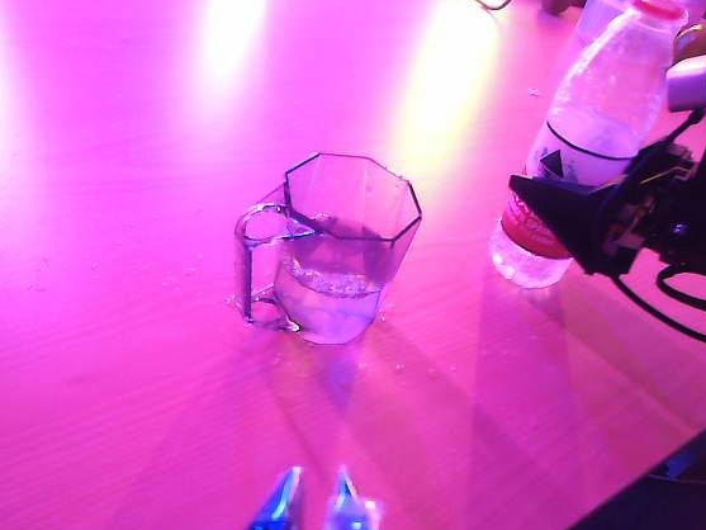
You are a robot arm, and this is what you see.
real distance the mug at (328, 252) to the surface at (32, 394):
17.7 centimeters.
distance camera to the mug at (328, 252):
31.5 centimeters.
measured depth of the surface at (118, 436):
31.2 centimeters.
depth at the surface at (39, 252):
39.0 centimeters.
